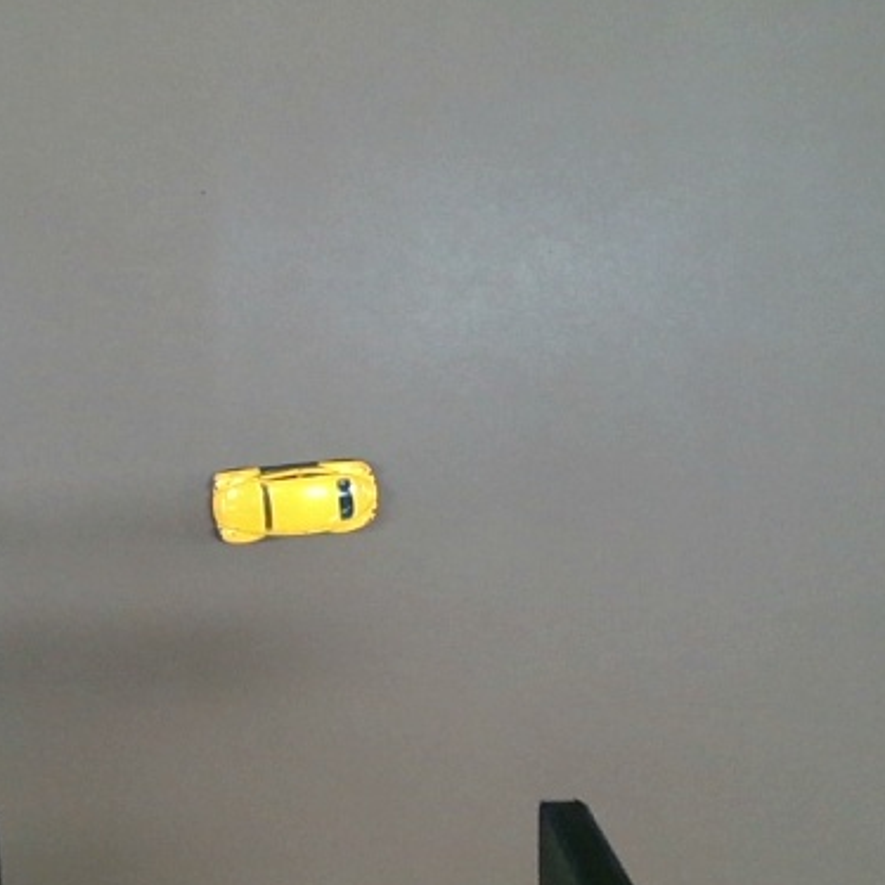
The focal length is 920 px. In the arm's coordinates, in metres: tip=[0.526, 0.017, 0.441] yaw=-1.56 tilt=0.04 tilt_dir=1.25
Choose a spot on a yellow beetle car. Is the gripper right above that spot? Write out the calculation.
Yellow beetle car: pixel (313, 498)
Where the gripper would land: (334, 511)
Error right in the image ≈ -0.013 m
Error up in the image ≈ 0.008 m
Image right, in the arm's axes = (cos(yaw), sin(yaw)) = (cos(-1.56), sin(-1.56)) = (0.011, -1.000)
Image up, in the arm's axes = (-sin(yaw), cos(yaw)) = (1.000, 0.011)
Move = error right * image right + error up * image up = -0.013 * (0.011, -1.000) + 0.008 * (1.000, 0.011) = (0.008, 0.013) m
New position = tip + move = (0.526, 0.017) + (0.008, 0.013) = (0.534, 0.030) m
Length of the move = sqrt(0.008^2 + 0.013^2) = 0.015 m
Lined up (within 0.02 m)? 0.015 < 0.02, so yes
